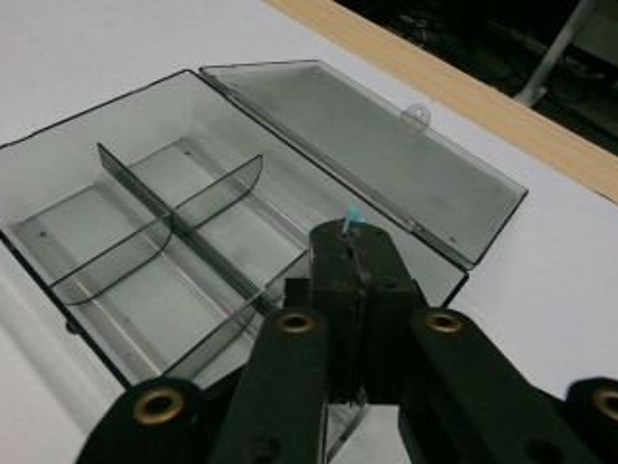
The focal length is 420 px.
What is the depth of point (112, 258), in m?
0.182
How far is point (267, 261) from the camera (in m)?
0.215
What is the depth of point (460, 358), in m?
0.063
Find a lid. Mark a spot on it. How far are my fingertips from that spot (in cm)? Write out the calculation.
Where the fingertips would meet: at (343, 255), depth ≈ 11.2 cm
Lid: at (439, 192), depth ≈ 26.5 cm
Ahead = object depth - fingertip depth = 26.5 - 11.2 = 15.3 cm
Right of the fingertips ≈ 7.3 cm
Down from the fingertips ≈ -3.1 cm
Distance = √(ahead² + right² + down²) = √(15.3² + 7.3² + (-3.1)²) = 17.2 cm
